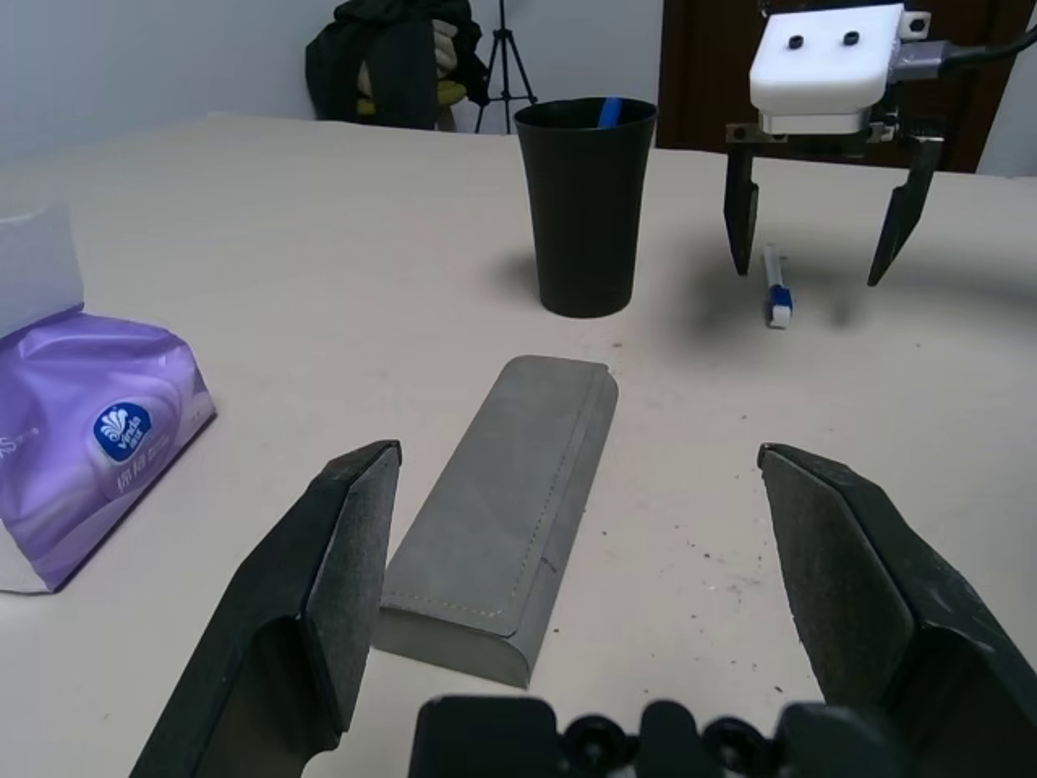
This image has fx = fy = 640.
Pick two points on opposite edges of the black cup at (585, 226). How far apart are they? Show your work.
Physical span: about 13.1 cm
Edge pixels: (585, 99), (585, 316)
Span in pixels = 316 - 99 = 217 px
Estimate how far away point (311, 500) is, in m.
0.094
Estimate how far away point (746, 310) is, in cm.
38.8
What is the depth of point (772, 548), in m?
0.236
